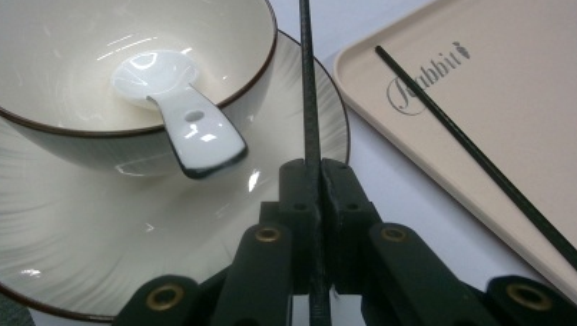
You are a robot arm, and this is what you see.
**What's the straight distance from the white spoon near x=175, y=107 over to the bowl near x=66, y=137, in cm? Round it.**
3 cm

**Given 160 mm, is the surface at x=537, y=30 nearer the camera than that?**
No

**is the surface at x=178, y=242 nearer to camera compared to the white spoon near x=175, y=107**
No

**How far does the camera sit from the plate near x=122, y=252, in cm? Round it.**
14 cm

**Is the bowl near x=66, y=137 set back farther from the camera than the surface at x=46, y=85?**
No

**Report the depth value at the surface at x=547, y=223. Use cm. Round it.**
18 cm

